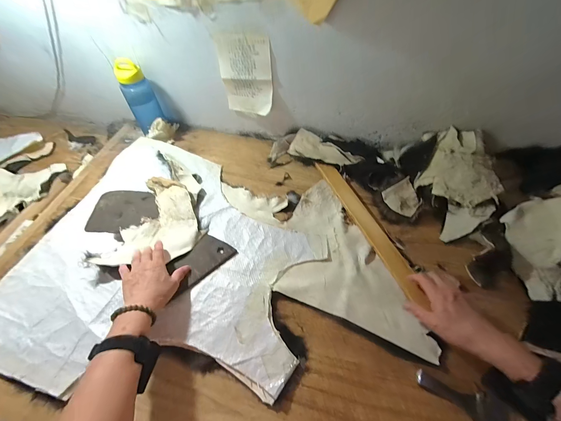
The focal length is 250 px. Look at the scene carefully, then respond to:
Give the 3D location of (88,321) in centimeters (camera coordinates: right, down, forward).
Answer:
(-36.2, 20.9, 46.2)

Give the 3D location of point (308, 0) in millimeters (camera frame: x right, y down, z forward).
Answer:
(51, -391, 457)

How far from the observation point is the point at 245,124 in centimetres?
77.7

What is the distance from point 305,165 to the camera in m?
0.73

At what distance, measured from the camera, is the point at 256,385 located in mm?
414

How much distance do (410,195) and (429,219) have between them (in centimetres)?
7.5

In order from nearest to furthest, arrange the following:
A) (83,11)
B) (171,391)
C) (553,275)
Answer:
(171,391)
(553,275)
(83,11)

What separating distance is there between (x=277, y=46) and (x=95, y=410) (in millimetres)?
694

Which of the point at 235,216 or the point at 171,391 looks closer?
the point at 171,391

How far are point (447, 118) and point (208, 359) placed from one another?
75.8cm

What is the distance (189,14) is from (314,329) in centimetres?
72.6

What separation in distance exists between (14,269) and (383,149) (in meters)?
0.97

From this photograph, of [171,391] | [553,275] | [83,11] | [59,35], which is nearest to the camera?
[171,391]

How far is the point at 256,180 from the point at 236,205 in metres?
0.10

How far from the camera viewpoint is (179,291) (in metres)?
0.50

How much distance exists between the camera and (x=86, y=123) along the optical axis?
95.6 cm

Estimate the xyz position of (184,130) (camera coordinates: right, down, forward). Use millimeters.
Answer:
(-323, -268, 826)

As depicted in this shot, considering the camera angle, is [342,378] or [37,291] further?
[37,291]

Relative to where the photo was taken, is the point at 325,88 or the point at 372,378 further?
the point at 325,88

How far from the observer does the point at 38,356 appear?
0.45 metres

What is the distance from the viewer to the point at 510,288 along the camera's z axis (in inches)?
19.89

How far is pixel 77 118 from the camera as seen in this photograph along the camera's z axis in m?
0.94

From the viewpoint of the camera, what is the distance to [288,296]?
50.1cm
